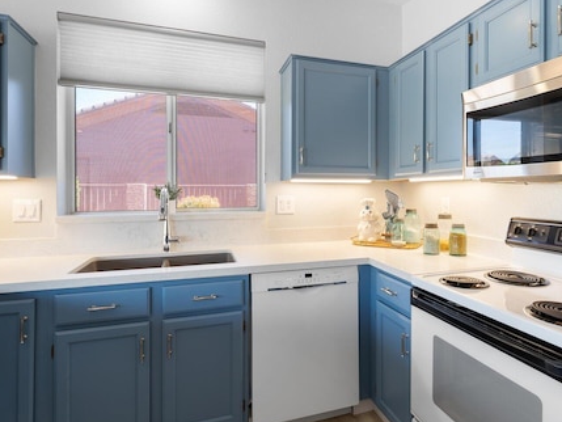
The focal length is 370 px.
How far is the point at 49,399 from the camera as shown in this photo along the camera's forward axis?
1.72m

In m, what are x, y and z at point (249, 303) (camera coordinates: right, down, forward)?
(-0.15, 0.47, 1.93)

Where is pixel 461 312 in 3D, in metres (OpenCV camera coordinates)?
(0.66, 0.37, 1.28)

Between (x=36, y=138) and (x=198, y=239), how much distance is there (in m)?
1.04

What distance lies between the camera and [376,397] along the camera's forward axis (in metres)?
2.06

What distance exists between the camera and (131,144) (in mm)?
2515

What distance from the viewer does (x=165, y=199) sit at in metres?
2.30

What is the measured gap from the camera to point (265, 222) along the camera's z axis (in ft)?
8.50

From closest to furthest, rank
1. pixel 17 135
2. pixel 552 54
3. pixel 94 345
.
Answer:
pixel 552 54, pixel 94 345, pixel 17 135

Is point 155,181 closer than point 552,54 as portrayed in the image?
No

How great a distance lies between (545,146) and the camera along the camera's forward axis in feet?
4.18

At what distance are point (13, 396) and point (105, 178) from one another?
1.26m

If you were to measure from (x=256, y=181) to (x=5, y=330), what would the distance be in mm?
1585

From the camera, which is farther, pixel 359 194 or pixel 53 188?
pixel 359 194

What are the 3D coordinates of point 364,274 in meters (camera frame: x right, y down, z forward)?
(0.48, 0.36, 2.07)

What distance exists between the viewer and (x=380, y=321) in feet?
6.40

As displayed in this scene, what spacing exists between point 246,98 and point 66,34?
1.07 m

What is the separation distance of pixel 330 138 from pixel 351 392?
1.52 m

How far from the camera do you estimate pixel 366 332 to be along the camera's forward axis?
6.81ft

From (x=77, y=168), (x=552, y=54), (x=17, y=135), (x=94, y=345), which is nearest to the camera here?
(x=552, y=54)

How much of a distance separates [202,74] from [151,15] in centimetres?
43

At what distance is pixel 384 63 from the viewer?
9.22 ft

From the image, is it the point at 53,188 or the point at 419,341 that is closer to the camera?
the point at 419,341
